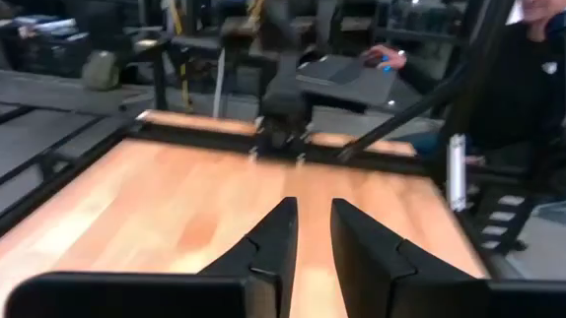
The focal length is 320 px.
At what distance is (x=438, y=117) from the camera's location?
2.174ft

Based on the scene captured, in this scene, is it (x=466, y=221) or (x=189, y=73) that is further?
(x=189, y=73)

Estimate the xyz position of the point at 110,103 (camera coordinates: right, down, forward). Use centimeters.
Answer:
(-167.6, -53.9, 308.7)

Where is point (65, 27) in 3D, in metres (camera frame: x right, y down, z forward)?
(-1.412, -0.858, 2.041)

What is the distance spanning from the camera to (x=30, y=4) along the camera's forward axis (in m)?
2.882

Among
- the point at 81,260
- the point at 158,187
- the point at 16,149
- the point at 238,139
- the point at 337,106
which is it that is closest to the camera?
the point at 81,260

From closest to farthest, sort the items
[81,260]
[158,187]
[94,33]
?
[81,260] < [158,187] < [94,33]

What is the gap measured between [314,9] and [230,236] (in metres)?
0.346

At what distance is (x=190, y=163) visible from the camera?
674 millimetres

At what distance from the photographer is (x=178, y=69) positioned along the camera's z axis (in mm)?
2489

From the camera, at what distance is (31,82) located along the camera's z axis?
11.076 feet

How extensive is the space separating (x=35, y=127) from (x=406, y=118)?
2.923 metres

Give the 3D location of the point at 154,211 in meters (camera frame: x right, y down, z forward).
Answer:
(-0.215, 0.087, 0.534)

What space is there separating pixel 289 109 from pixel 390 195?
0.892 feet

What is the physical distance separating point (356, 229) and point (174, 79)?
268.7cm

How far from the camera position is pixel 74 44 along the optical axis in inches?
73.77

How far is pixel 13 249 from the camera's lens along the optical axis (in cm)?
43.5

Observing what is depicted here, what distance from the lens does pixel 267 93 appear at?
25.91 inches

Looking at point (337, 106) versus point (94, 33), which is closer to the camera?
point (337, 106)

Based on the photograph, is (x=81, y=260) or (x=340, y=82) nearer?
(x=81, y=260)

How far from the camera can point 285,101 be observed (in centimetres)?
65.7

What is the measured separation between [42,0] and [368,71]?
3211mm

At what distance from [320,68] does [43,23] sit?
6.634 feet
